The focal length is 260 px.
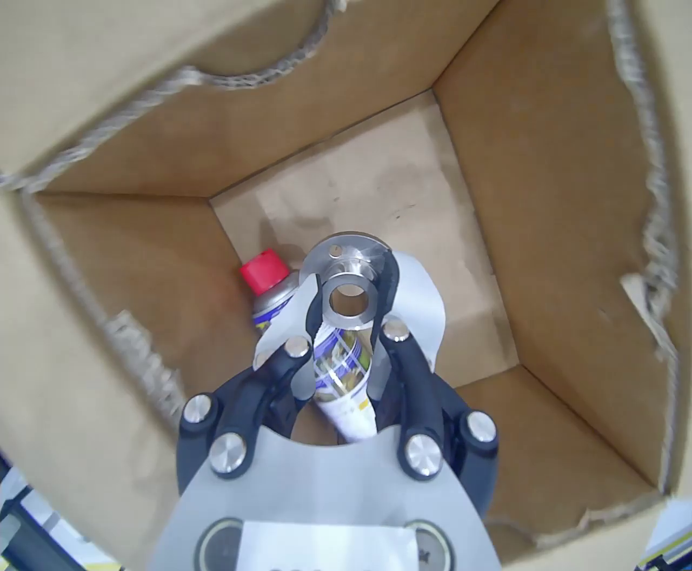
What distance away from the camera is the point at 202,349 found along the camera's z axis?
5.95 inches

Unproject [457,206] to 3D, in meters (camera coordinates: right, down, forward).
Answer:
(0.110, -0.064, 0.229)

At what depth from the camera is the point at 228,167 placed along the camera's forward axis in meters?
0.177

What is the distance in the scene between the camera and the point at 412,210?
231 millimetres

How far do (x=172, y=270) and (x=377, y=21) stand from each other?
0.528 feet

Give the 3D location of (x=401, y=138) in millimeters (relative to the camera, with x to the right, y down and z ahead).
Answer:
(56, -118, 215)

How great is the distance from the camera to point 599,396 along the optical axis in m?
0.161

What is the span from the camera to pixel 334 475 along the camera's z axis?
5.4 centimetres

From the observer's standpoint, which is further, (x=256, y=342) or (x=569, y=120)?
(x=256, y=342)

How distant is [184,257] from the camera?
170mm

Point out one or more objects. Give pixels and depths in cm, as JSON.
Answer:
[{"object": "white printed tube", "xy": [340, 373], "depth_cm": 20.5}, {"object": "box floor", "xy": [389, 184], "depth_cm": 22.6}, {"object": "silver metal flanged fitting", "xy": [351, 260], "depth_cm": 12.4}, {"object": "red cap", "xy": [263, 272], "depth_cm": 20.4}]

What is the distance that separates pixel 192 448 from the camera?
0.064m

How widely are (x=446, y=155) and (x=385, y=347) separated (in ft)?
0.662

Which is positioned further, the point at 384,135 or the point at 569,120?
the point at 384,135

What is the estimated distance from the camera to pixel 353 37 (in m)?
0.094

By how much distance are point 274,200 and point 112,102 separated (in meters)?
0.155

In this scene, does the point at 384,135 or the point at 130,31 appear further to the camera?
the point at 384,135

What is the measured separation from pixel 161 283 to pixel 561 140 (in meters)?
0.220
